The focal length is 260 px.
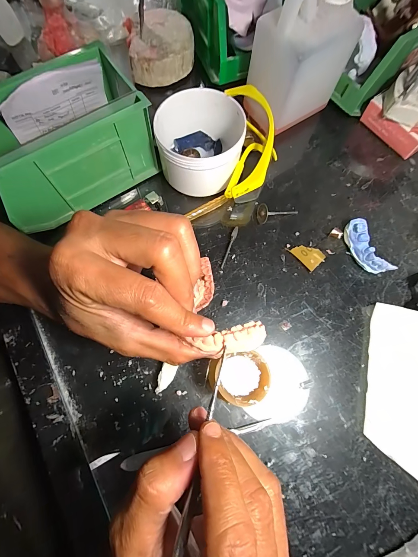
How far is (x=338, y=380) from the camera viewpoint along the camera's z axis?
252 mm

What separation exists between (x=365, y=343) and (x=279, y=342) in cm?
8.6

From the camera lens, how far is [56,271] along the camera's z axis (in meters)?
0.12

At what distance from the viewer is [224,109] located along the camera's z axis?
29.2 centimetres

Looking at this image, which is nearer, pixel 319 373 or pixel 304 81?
pixel 319 373

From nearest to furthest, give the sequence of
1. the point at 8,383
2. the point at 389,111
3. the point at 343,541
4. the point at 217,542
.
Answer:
the point at 217,542
the point at 343,541
the point at 8,383
the point at 389,111

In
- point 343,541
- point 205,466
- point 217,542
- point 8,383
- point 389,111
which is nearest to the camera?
point 217,542

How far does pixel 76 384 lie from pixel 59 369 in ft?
0.08

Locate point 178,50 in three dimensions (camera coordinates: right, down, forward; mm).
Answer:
(-39, -281, 334)

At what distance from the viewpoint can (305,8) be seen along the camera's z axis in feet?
0.82

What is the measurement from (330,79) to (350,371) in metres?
0.32

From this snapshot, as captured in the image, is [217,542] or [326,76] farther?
[326,76]

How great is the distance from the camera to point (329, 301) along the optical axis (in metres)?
0.28

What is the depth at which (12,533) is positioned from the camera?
23.7 centimetres

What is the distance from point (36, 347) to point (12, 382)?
0.07 meters

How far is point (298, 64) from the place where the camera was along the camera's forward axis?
0.867 ft

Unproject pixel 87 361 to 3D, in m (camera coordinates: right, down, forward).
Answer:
(-0.120, 0.082, 0.249)

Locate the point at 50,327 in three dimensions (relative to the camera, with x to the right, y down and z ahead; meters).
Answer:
(-0.163, 0.051, 0.259)

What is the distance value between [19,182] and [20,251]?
3.68 inches

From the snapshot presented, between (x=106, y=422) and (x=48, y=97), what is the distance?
1.045ft

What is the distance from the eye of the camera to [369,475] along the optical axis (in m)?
0.23

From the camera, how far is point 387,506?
0.723 feet

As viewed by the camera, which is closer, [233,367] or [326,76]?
[233,367]
